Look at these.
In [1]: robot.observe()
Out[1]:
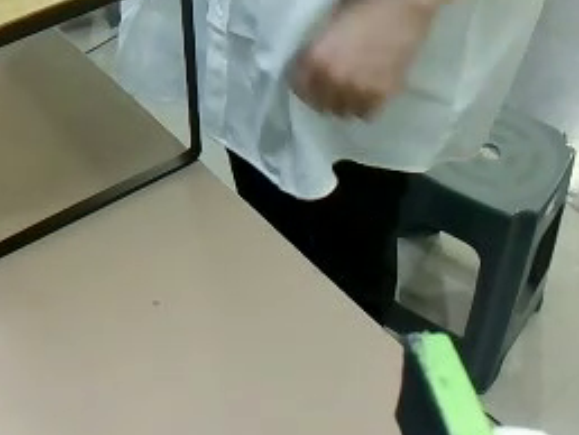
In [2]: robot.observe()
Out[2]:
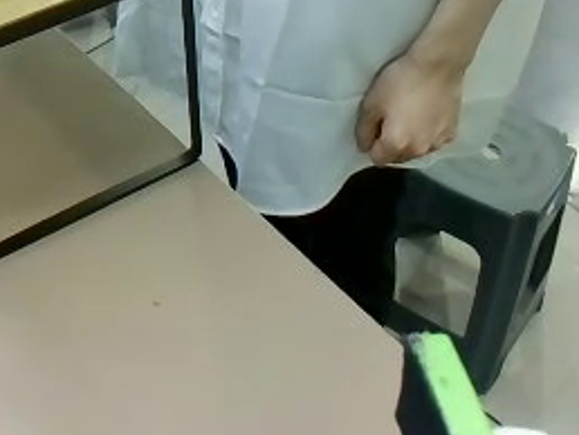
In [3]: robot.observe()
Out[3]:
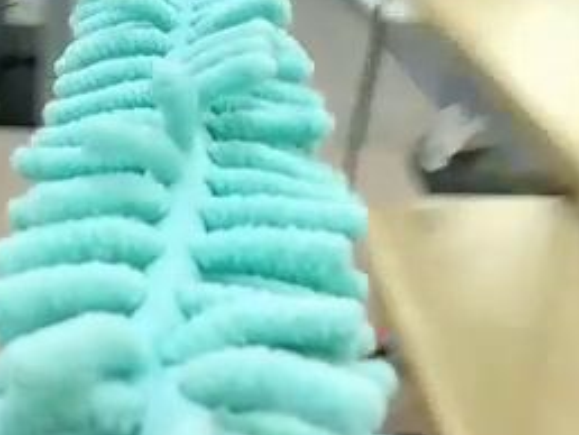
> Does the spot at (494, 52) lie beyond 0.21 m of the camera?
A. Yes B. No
A
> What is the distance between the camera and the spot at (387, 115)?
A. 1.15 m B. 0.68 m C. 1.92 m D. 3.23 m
D
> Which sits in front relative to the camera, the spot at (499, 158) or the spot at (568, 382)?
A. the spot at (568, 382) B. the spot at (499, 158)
A
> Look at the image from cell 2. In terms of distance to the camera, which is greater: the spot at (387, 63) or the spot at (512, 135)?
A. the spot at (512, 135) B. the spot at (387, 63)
A
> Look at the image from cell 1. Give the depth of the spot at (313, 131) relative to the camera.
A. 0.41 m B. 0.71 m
B
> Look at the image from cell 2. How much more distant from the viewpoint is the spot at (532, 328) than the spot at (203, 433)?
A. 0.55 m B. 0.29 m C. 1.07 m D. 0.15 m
C
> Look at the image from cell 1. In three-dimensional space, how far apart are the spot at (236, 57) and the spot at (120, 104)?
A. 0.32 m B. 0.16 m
B
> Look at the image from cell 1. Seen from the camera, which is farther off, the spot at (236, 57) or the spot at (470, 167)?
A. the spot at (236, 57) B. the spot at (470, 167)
B
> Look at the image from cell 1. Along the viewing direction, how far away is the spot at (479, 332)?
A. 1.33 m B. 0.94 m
A
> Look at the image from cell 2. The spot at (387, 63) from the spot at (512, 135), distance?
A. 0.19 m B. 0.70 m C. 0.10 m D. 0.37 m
B
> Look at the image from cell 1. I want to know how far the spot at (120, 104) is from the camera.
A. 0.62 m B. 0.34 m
A
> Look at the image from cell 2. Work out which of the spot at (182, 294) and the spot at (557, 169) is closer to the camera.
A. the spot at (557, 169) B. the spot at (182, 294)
B
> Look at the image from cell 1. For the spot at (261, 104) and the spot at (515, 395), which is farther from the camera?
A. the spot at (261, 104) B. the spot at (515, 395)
B
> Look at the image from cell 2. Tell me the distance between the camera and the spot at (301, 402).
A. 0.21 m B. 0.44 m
B
